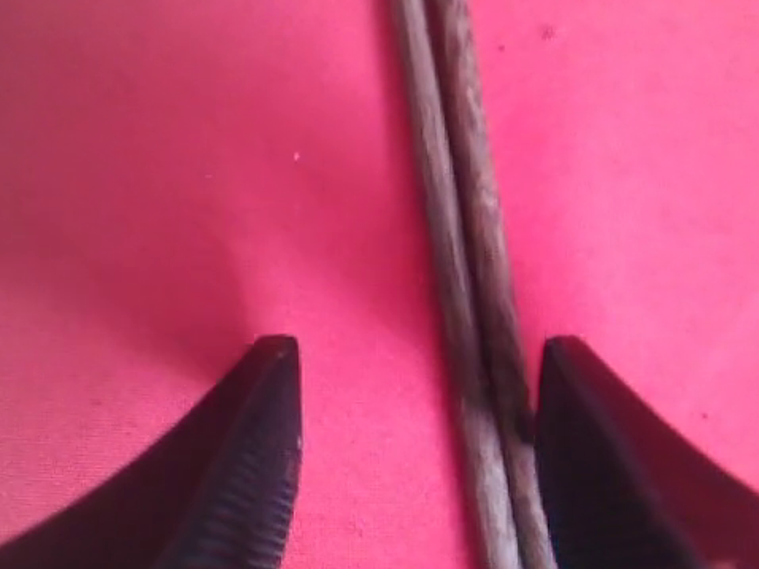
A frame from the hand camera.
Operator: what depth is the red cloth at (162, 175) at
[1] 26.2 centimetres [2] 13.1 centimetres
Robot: [2] 13.1 centimetres
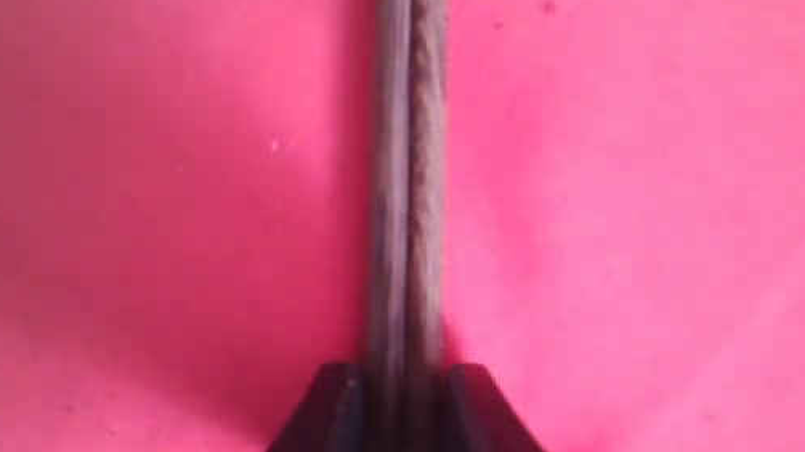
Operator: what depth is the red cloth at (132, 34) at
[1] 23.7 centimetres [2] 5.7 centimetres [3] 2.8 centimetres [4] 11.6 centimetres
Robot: [4] 11.6 centimetres
